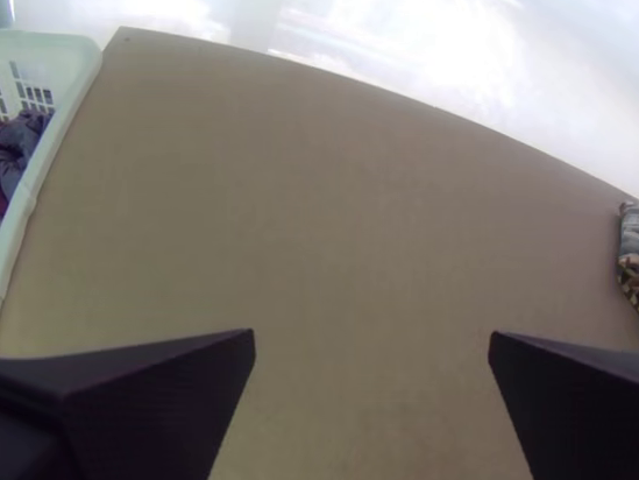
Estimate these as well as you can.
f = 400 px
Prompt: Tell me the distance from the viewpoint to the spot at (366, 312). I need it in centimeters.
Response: 38.8 centimeters

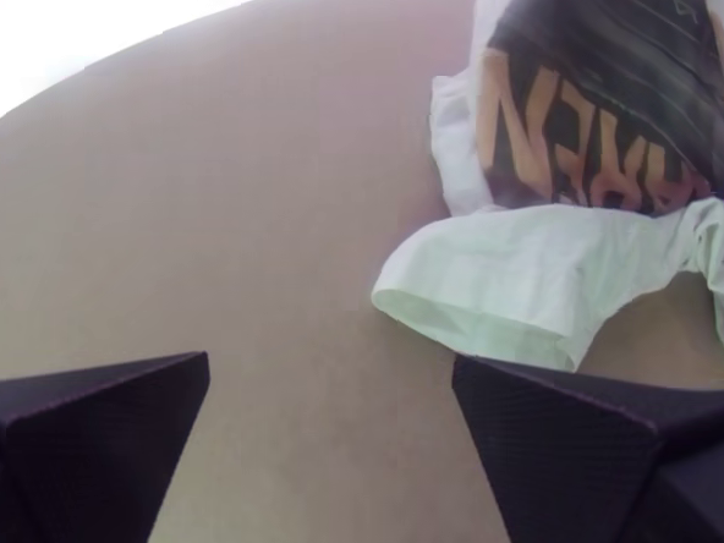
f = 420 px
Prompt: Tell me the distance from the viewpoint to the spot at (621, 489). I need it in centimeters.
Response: 4.8 centimeters

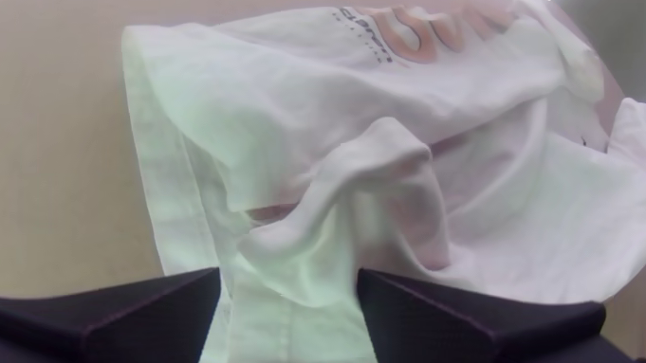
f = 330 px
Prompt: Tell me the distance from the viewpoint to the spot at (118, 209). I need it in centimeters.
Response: 14.8 centimeters

